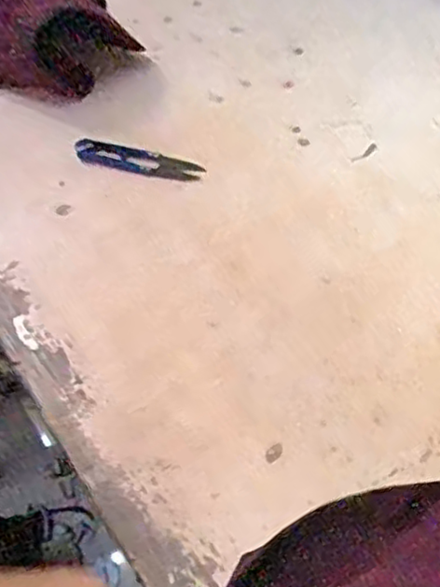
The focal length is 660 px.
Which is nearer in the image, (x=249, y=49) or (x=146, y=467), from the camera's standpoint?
(x=146, y=467)

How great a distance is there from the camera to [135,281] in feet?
1.511

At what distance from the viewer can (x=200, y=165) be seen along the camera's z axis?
1.766 feet

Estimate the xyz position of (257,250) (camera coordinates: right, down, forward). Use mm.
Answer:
(27, -27, 464)

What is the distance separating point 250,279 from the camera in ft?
1.457

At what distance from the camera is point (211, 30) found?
646 mm

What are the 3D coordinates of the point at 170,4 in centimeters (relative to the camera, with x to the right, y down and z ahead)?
(-4.3, -27.2, 69.7)

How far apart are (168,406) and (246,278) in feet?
0.350

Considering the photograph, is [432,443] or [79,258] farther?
[79,258]

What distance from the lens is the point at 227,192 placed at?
50.7 centimetres

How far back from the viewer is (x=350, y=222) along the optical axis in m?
0.460

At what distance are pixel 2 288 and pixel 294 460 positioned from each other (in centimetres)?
25.1

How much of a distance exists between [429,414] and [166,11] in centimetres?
49.3

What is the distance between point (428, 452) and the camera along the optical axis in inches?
13.63

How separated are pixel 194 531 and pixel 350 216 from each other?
0.795ft

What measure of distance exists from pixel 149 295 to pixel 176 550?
17.7cm

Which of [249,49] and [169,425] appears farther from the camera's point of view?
[249,49]

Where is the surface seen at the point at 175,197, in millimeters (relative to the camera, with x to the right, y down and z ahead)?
(-31, -68, 511)

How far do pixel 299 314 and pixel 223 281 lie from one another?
6.3 cm

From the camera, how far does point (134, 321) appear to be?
1.434 ft

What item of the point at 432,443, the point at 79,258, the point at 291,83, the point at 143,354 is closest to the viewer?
the point at 432,443

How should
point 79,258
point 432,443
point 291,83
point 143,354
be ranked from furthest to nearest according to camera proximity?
point 291,83 → point 79,258 → point 143,354 → point 432,443

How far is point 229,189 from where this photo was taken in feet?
1.668
